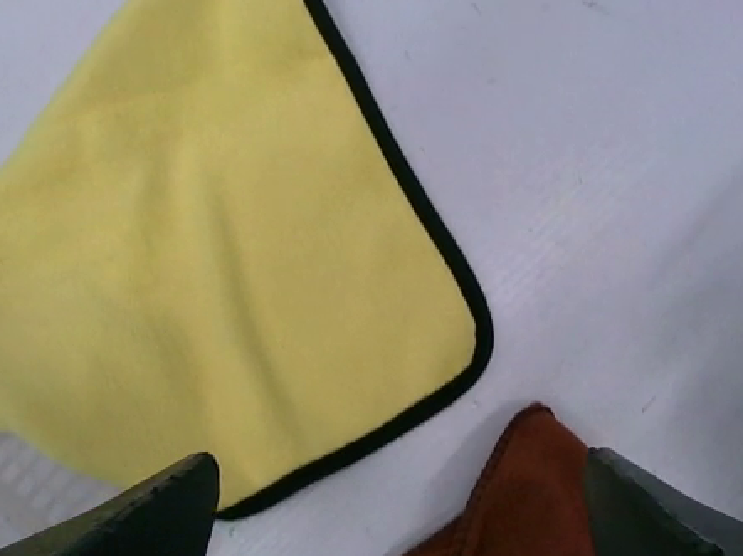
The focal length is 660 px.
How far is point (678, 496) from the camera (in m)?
0.111
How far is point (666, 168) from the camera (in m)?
0.325
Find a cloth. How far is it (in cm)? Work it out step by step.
Location: (209, 261)
Edge pixels: (52, 101), (269, 503)
Size in pixels = sqrt((269 - 52)**2 + (503 - 101)**2) = 457 px
True size ~ 22.4 cm
Depth = focal length * true size / size in pixels = 660 * 22.4 / 457 = 32.4 cm
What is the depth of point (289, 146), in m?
0.331
